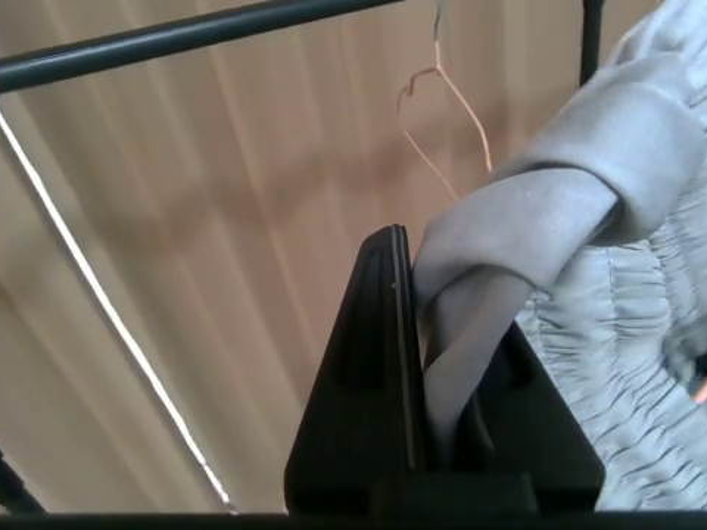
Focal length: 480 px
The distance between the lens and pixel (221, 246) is 745 millimeters.
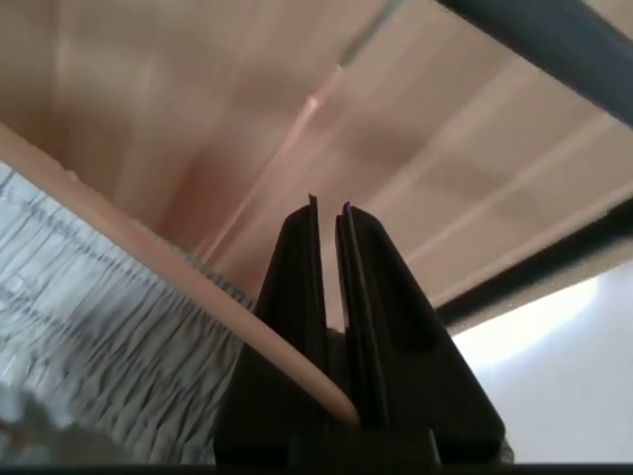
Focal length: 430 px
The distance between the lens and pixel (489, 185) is 778 millimeters.
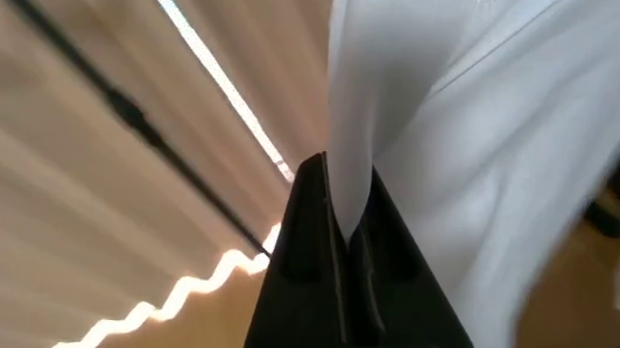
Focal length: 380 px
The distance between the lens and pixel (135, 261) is 1084 millimeters.
